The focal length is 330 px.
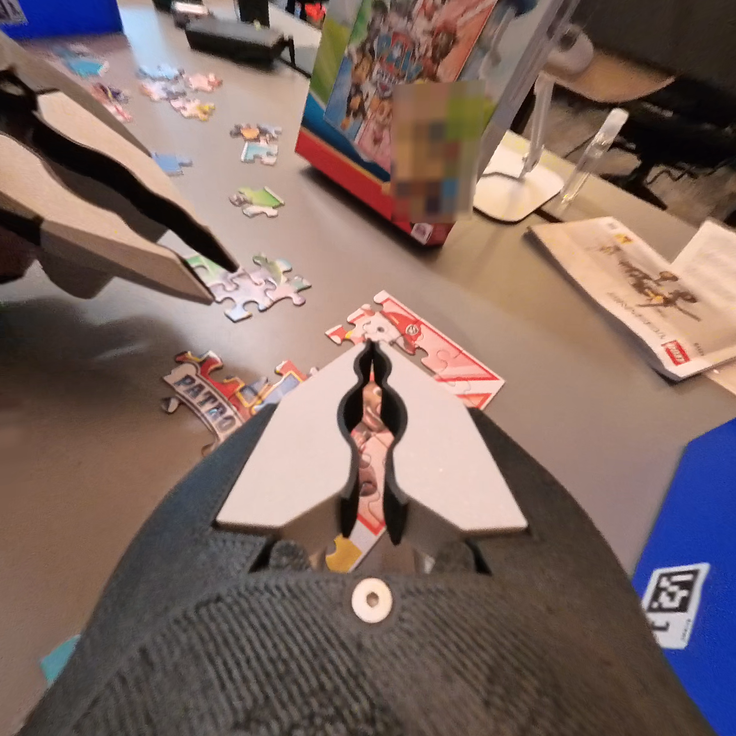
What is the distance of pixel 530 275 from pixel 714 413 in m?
0.18

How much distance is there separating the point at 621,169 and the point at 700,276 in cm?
266.8

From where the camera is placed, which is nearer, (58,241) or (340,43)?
(58,241)

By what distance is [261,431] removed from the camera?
0.283 feet

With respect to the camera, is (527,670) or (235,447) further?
(235,447)

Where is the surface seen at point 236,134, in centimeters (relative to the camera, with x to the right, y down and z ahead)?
(-14.7, -26.2, 37.7)

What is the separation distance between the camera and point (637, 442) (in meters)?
0.22

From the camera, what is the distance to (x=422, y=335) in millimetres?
249

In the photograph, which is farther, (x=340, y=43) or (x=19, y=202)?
(x=340, y=43)

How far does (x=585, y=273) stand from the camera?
31.5 cm

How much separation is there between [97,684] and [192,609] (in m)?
0.01

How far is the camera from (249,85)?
456 mm

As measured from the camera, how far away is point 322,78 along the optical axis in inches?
11.85

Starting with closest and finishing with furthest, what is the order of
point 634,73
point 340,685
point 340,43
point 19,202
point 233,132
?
point 340,685, point 19,202, point 634,73, point 340,43, point 233,132

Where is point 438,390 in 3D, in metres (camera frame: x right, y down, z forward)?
(0.022, 0.007, 0.101)

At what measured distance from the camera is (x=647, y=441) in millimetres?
223

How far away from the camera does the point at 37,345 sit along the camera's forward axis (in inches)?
7.98

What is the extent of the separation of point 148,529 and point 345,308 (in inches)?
8.17

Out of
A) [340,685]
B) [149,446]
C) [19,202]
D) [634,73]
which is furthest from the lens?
[634,73]

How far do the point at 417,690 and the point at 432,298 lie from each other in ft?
0.85

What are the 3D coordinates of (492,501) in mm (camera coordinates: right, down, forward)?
(26, 28, 68)

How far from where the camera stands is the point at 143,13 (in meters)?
0.55

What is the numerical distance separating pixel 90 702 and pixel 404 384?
0.280 feet
